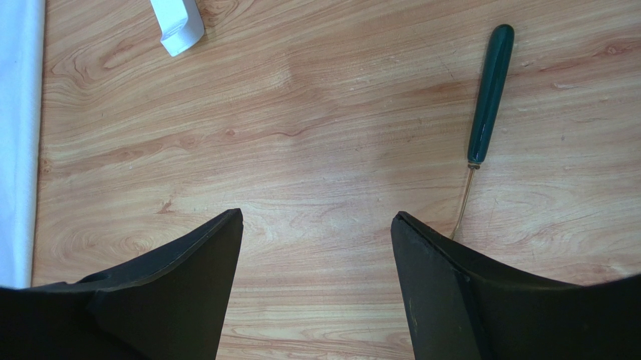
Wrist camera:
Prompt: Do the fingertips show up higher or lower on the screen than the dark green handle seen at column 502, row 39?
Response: In the photo, the fingertips appear lower than the dark green handle seen at column 502, row 39.

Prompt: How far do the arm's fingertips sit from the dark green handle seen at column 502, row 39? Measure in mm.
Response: The fingertips are 151 mm from the dark green handle seen at column 502, row 39.

